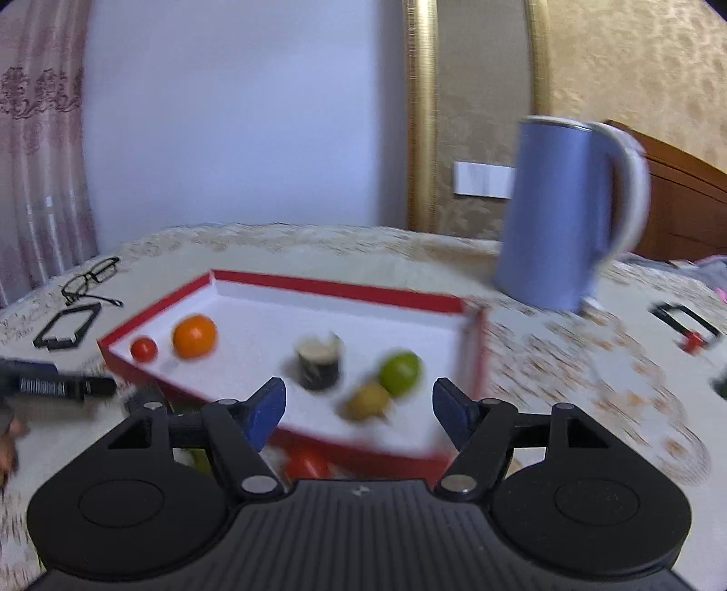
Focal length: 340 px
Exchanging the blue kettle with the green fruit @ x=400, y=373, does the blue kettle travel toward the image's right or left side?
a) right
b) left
b

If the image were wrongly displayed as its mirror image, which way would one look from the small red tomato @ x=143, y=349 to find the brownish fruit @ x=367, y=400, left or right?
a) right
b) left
b

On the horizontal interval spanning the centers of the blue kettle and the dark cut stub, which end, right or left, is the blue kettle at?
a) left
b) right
b

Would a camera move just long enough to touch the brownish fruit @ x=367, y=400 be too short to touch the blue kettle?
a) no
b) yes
b

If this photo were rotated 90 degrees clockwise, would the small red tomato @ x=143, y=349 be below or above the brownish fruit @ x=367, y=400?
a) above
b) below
a

